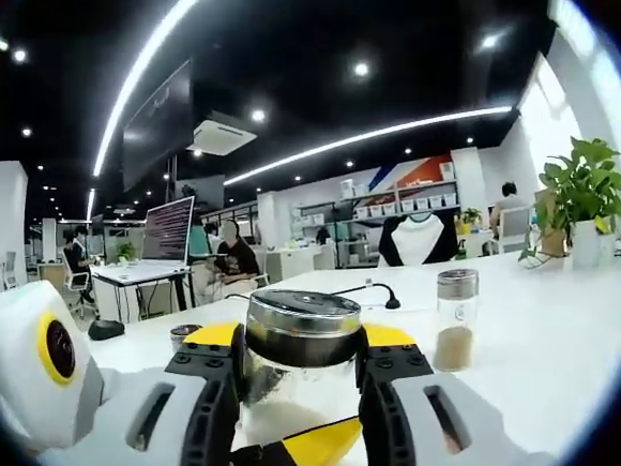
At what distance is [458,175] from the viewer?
13.338 feet

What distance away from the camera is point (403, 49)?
1850 mm

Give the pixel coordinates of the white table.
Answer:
[559, 332]

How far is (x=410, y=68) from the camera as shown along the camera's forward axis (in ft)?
7.161

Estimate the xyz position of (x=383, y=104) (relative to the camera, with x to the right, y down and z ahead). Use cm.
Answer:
(122.0, -207.0, 311.0)

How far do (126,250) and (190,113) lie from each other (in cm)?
272.8

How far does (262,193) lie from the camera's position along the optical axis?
581.0 centimetres

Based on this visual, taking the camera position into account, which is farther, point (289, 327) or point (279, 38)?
point (279, 38)

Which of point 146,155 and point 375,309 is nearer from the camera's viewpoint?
point 375,309

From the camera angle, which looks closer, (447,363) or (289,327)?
(289,327)

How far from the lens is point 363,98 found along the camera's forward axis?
2924 millimetres

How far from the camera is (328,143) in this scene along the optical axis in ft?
13.484

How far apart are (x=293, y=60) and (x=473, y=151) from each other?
4.271 metres

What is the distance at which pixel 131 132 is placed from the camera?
72.4cm

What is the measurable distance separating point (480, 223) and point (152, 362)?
330.1 centimetres

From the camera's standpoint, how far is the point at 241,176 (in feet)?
16.464

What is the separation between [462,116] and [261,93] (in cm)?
312.9

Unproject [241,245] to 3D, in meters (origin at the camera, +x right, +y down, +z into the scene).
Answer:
(-0.712, 0.136, 2.261)
